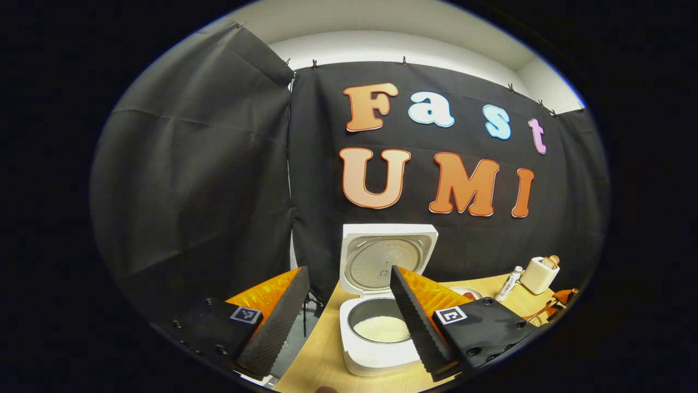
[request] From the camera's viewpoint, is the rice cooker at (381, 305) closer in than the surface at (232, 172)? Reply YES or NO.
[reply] YES
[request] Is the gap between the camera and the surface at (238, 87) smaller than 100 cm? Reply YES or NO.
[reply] YES
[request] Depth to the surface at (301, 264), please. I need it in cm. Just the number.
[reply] 95.6
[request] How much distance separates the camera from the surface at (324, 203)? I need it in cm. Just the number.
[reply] 90.4
